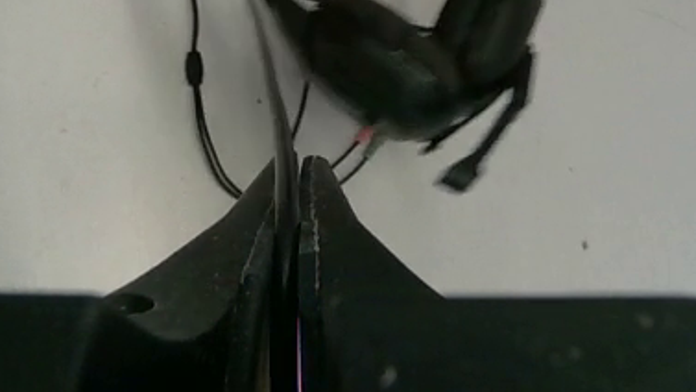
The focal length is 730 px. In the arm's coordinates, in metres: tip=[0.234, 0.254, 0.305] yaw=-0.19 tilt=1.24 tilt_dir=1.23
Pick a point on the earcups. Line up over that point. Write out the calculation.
Earcups: at (384, 54)
Spot straight below the gripper: (107, 271)
Offset right in the picture ≈ 0.098 m
Offset up in the picture ≈ 0.094 m
Picture right, in the arm's axes = (cos(yaw), sin(yaw)) = (cos(-0.19), sin(-0.19)) = (0.982, -0.189)
Picture up, in the arm's axes = (-sin(yaw), cos(yaw)) = (0.189, 0.982)
Move = offset right × picture right + offset up × picture up = 0.098 × (0.982, -0.189) + 0.094 × (0.189, 0.982) = (0.114, 0.074) m
Goal = tip + move = (0.234, 0.254) + (0.114, 0.074) = (0.348, 0.328) m
Distance to move = √(0.114² + 0.074²) = 0.136 m
Lined up to begin with (within 0.02 m)? 0.136 ≥ 0.02, so no
